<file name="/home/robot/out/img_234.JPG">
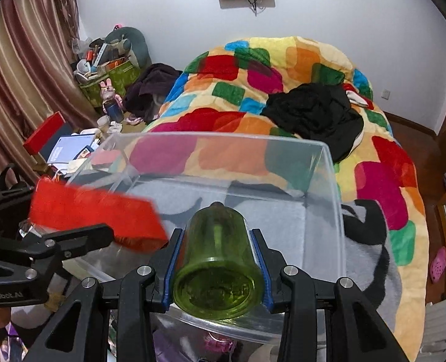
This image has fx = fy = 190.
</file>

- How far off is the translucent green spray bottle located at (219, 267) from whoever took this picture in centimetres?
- The depth is 7.5 cm.
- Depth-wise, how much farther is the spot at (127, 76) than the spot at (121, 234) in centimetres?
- Approximately 119.6 cm.
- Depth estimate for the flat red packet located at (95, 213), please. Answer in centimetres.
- 13.0 cm from the camera.
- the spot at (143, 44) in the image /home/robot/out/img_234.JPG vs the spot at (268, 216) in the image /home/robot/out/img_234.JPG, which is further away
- My answer is the spot at (143, 44) in the image /home/robot/out/img_234.JPG.
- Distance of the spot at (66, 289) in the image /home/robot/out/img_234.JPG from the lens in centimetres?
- Close to 14.1 cm.
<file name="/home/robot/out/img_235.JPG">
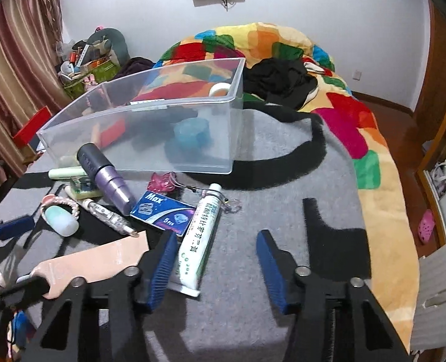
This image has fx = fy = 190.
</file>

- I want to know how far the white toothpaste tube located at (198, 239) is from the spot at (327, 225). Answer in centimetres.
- They're about 9.4 cm apart.
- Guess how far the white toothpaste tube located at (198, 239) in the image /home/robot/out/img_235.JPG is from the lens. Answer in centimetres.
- It's about 11.7 cm away.
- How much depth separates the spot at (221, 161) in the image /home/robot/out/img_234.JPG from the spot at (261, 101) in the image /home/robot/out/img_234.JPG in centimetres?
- Roughly 40.1 cm farther from the camera.
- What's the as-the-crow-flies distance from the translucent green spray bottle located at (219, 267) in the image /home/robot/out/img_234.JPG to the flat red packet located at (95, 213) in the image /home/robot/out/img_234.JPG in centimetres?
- That's roughly 11.7 cm.
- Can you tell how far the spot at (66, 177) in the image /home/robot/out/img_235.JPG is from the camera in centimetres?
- 18.6 cm from the camera.
